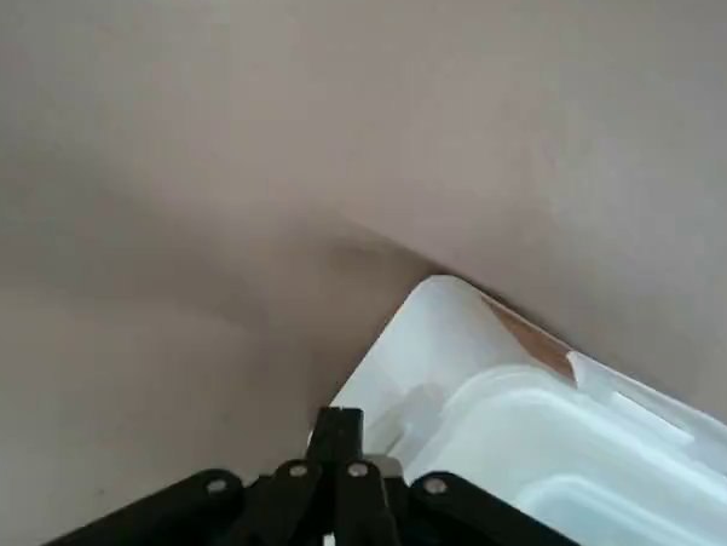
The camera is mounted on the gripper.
Depth of point (x=463, y=411) from the viewer? 0.137 m
As seen in the photo, which lies farther from the camera: point (x=673, y=268) or point (x=315, y=442)? point (x=673, y=268)
Please report the distance between the lens and point (x=425, y=191). 0.227 m
